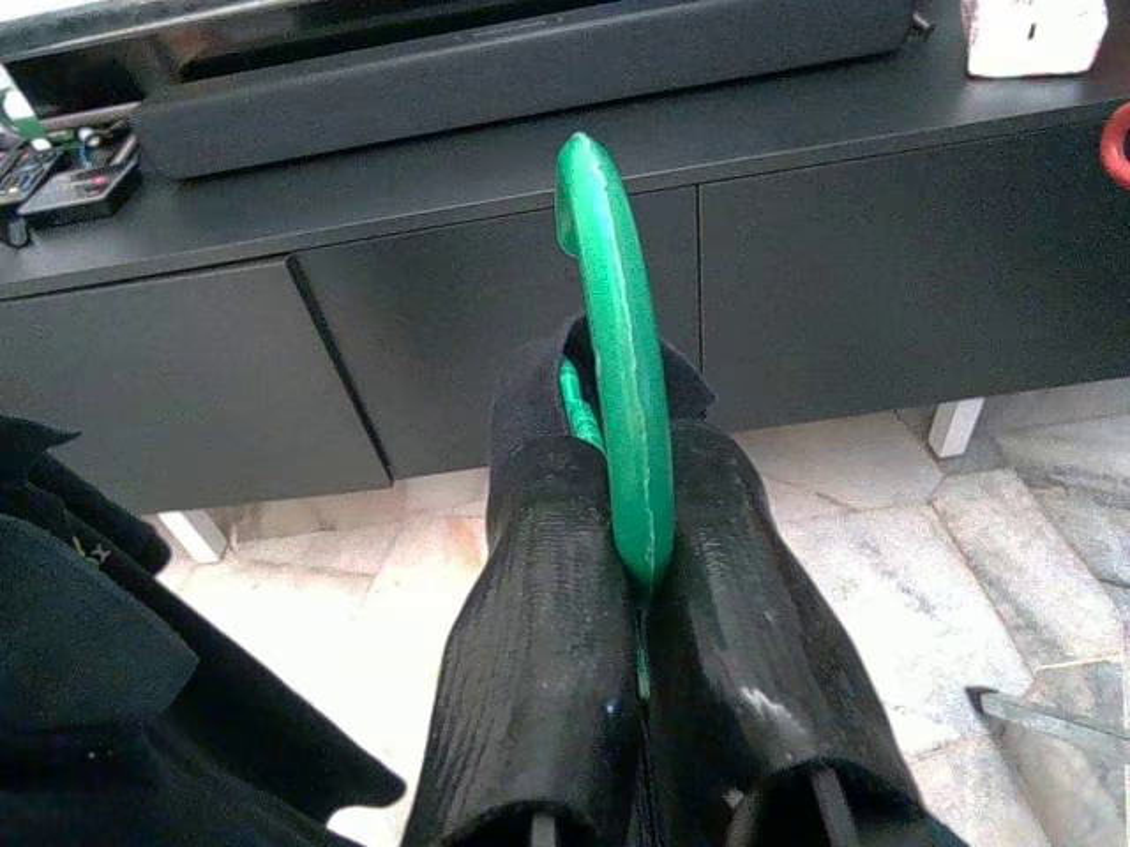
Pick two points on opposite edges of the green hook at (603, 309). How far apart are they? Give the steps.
Physical span ≈ 4.7 cm
Endpoints: (580, 132), (639, 584)
Apparent span = √((639 − 580)² + (584 − 132)²) = 456 px
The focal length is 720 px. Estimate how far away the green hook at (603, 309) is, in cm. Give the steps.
Depth = focal length × physical span ÷ apparent span = 720 × 4.7 ÷ 456 = 7.4 cm
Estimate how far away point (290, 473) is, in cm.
85.3
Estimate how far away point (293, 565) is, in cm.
109.3
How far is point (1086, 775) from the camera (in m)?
0.735
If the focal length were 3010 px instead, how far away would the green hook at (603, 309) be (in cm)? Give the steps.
Depth = focal length × physical span ÷ apparent span = 3010 × 4.7 ÷ 456 = 31.0 cm
